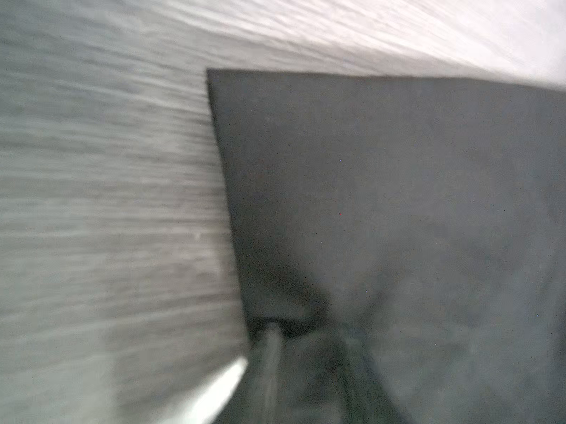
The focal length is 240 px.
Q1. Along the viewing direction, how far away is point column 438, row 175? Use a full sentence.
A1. By my estimate, point column 438, row 175 is 11 centimeters from the camera.

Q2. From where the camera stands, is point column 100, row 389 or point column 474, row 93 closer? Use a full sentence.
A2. Of point column 100, row 389 and point column 474, row 93, the camera is closer to point column 100, row 389.

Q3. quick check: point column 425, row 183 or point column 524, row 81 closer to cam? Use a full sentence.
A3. In the depth comparison of point column 425, row 183 and point column 524, row 81, the closer one is point column 425, row 183.

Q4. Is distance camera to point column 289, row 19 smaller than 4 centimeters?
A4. No.

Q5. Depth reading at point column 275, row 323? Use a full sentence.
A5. Seen from the camera, point column 275, row 323 lies at a depth of 10 centimeters.

